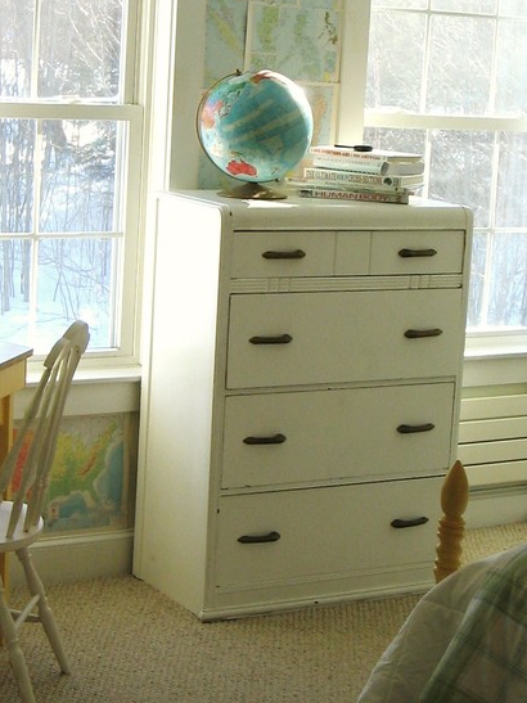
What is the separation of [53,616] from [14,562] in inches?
16.4

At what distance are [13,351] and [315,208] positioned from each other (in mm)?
923

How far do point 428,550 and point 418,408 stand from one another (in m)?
0.44

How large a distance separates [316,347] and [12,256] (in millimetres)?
940

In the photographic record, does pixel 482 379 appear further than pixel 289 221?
Yes

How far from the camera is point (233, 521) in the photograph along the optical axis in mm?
3706

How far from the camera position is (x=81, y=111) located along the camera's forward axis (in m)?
3.90

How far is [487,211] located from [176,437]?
4.87 feet

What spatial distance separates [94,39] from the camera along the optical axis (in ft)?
12.8

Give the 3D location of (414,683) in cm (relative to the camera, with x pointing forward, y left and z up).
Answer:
(236, -26, -57)

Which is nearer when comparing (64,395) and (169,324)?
(64,395)

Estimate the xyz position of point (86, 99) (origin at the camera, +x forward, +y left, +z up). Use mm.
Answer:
(3941, 524, 747)

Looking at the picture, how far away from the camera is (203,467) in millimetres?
3684

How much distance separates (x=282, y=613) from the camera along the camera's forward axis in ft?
12.6

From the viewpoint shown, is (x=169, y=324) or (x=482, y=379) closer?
(x=169, y=324)

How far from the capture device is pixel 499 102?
4.58 metres

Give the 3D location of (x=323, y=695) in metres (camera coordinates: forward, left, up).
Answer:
(3.35, -0.15, -0.85)

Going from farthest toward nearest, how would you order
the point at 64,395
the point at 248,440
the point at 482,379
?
the point at 482,379
the point at 248,440
the point at 64,395

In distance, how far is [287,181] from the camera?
13.1ft

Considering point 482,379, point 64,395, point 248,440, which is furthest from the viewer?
point 482,379

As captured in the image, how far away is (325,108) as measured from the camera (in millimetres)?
4119

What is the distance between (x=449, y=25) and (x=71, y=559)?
6.92 feet

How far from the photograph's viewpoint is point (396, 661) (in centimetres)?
238
